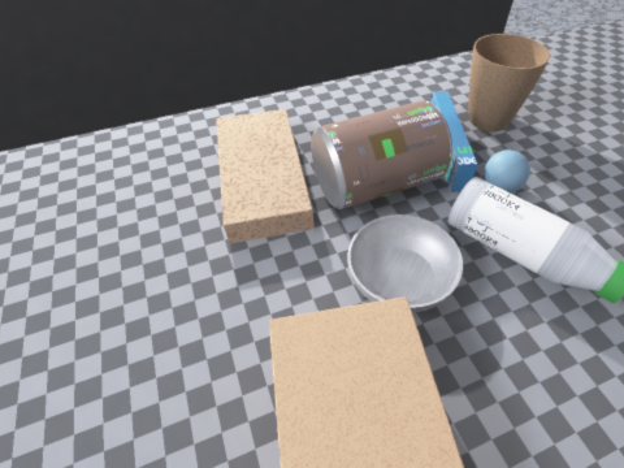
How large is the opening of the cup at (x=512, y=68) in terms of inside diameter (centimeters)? 7.1 cm
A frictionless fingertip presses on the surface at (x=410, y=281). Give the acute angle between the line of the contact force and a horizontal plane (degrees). 90°
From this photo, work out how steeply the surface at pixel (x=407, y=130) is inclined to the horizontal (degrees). 26°
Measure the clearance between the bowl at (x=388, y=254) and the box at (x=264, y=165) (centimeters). 4.4 cm
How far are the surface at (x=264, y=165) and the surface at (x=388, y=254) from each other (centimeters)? 14.2 cm
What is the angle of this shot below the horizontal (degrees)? 50°
